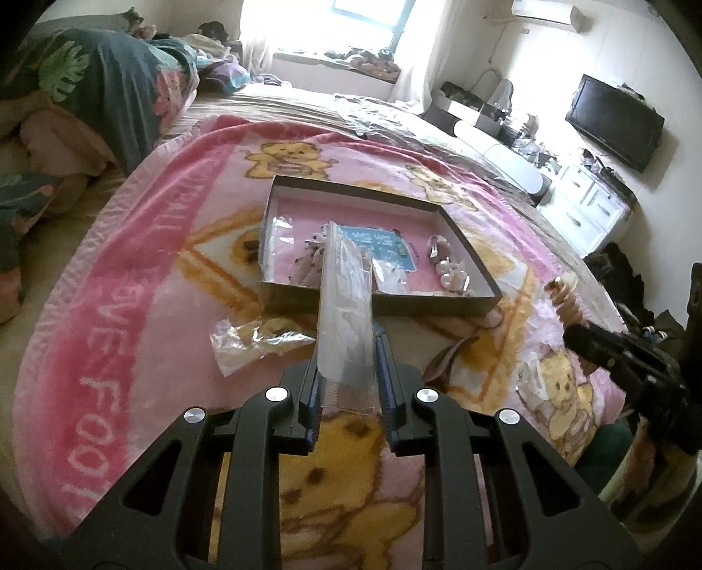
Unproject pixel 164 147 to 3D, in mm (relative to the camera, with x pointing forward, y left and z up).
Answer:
(371, 346, 245)

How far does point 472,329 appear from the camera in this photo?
0.318m

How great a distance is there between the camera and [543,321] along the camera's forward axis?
0.380 metres

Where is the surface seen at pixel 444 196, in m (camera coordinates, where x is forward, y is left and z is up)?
(0.610, -0.229, 0.202)

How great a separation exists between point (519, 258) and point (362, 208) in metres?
0.365

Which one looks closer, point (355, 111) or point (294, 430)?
point (294, 430)

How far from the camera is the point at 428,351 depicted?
27.3 centimetres

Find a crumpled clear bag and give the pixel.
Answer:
[250,342]

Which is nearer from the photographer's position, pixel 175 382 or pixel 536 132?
pixel 175 382

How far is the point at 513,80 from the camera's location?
1.756 meters

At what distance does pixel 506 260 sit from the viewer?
1.580 feet

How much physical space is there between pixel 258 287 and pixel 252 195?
19.1cm

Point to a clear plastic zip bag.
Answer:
[347,307]

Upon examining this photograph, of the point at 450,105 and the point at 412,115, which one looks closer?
the point at 412,115

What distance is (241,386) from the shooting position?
191 millimetres

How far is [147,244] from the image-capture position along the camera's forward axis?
26.7 centimetres

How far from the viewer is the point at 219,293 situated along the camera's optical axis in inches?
10.01

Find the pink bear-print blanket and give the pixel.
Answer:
(132,307)

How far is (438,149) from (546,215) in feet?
3.597

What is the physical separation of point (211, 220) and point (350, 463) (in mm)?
330
